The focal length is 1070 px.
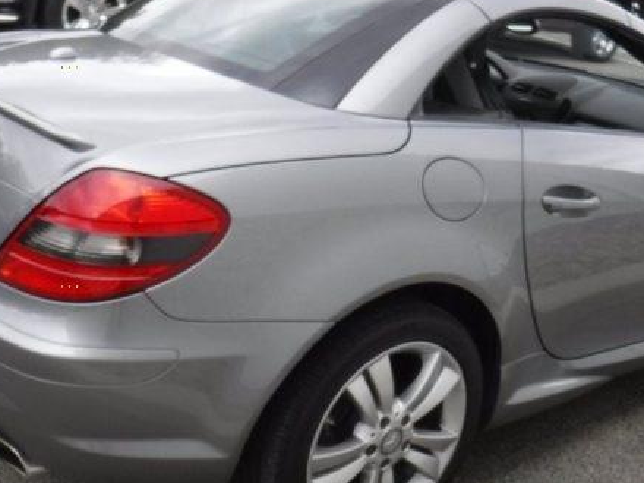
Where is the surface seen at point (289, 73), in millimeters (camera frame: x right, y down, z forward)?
(-88, -448, 2862)

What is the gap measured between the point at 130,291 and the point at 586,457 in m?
1.82

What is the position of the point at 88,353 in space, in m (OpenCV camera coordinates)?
(-0.49, 0.23, 2.28)

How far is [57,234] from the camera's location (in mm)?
2333

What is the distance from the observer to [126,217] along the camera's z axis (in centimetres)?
230

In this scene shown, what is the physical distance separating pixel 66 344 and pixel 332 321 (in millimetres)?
591

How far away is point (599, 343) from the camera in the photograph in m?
3.27

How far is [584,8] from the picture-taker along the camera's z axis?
10.8 ft

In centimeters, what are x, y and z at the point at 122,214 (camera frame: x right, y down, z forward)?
(-42, -6, 230)

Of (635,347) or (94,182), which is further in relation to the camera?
(635,347)

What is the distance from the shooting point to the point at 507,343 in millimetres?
2940

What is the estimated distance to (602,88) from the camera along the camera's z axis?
12.9 ft

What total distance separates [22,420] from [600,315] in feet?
5.65

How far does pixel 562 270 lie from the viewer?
3.01 m

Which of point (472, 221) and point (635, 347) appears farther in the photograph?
point (635, 347)

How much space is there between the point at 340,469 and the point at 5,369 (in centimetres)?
83

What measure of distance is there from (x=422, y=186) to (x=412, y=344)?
0.39 meters

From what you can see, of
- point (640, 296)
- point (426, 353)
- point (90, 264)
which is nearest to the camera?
point (90, 264)

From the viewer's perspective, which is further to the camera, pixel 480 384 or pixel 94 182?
pixel 480 384

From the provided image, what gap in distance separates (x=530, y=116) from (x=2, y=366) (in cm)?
194

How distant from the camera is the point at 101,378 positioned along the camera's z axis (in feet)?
7.50

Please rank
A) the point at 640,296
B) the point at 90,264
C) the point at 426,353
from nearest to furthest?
the point at 90,264 → the point at 426,353 → the point at 640,296

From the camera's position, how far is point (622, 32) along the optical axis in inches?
135
